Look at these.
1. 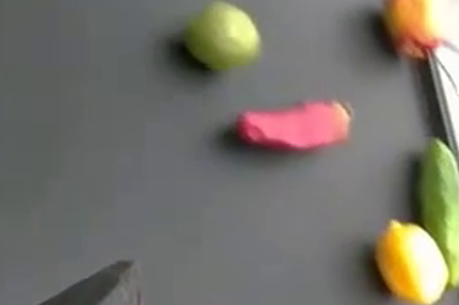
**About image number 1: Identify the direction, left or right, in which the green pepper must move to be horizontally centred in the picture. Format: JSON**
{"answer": "left"}

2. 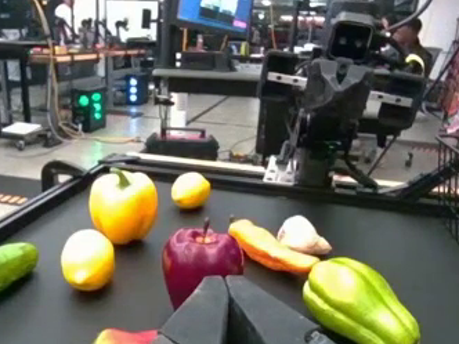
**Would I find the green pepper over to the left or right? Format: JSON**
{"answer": "right"}

